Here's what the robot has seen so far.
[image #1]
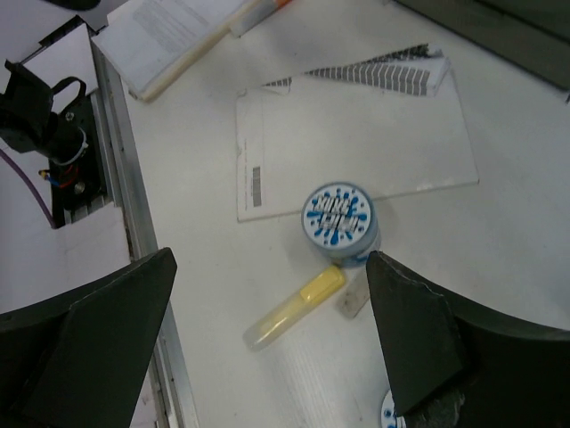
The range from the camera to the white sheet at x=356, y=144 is 39.0 cm.
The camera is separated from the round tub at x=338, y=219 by 30.0 cm.
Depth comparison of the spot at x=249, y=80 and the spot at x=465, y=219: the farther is the spot at x=249, y=80.
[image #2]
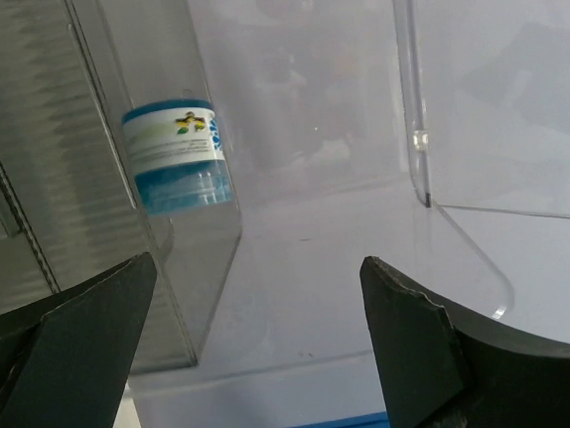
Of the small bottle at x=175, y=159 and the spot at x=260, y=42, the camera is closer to the small bottle at x=175, y=159.
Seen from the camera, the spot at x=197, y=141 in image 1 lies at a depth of 47.5 cm.
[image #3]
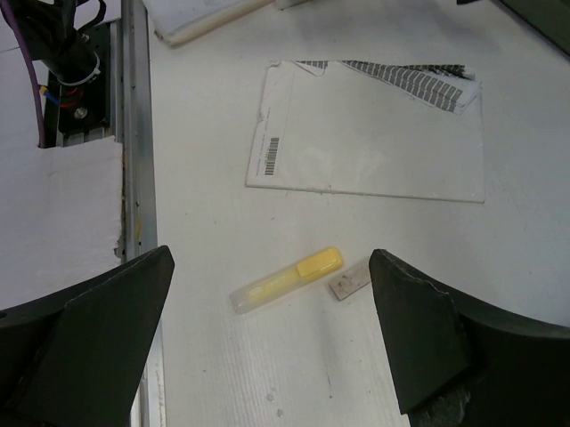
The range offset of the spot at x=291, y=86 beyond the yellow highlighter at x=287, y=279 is 9.7 cm.
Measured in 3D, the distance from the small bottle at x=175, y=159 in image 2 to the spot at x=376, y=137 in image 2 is 22.6 cm.
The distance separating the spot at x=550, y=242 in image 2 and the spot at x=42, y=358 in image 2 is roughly 46.7 cm.
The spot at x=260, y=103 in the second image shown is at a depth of 38.0 cm.
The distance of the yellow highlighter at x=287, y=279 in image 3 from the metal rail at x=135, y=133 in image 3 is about 29.4 cm.
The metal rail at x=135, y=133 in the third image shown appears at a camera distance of 46.7 cm.
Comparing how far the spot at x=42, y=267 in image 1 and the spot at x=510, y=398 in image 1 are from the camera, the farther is the spot at x=42, y=267 in image 1.
